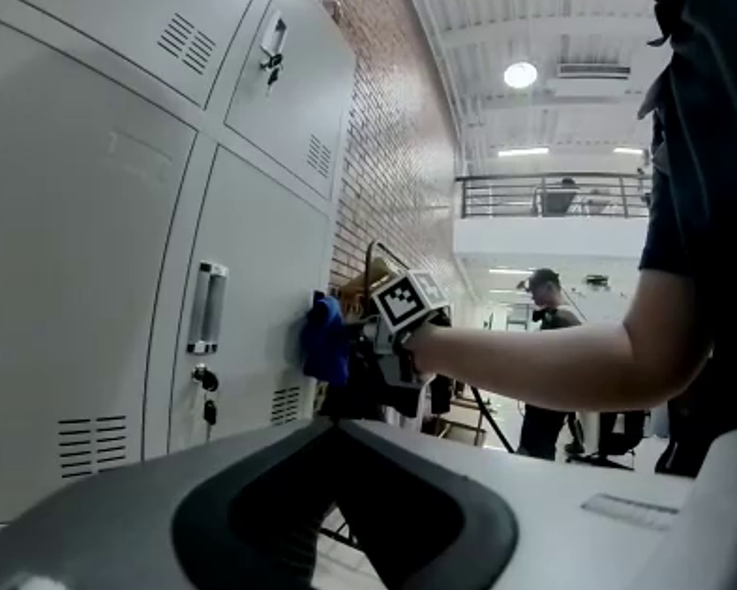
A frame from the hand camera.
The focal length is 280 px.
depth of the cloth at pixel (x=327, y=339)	0.458 m
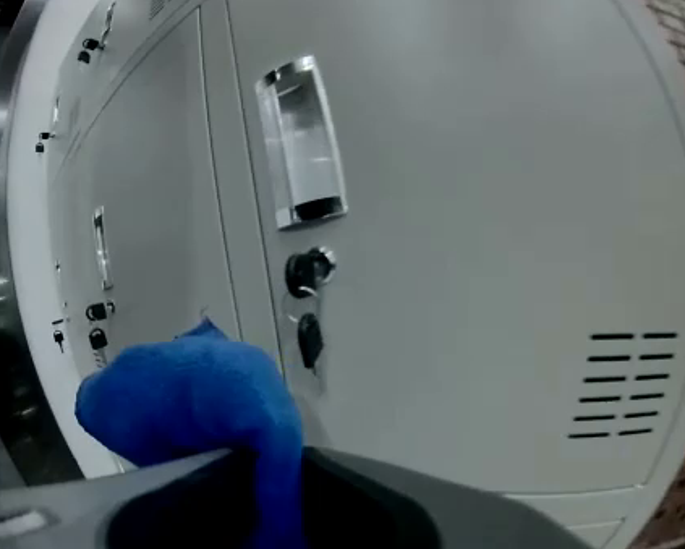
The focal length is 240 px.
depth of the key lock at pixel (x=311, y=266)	0.115 m
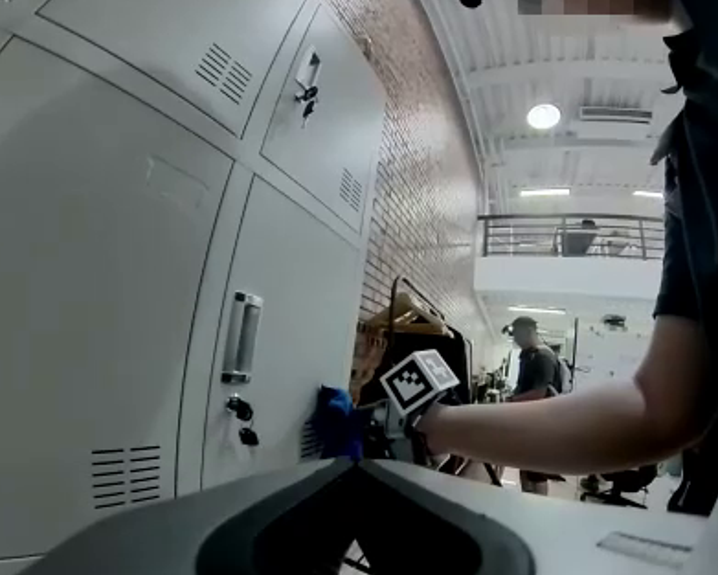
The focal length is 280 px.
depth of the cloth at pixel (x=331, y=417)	0.413 m
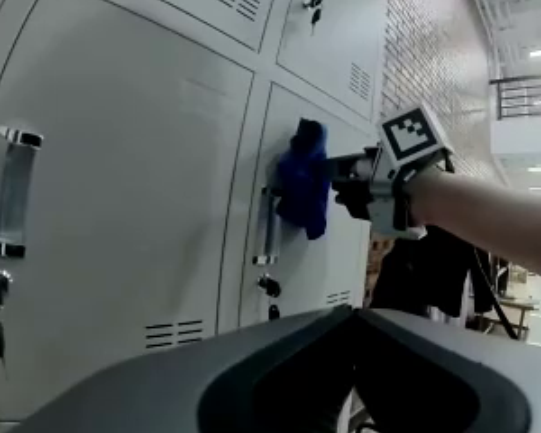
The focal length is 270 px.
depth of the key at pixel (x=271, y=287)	0.371 m
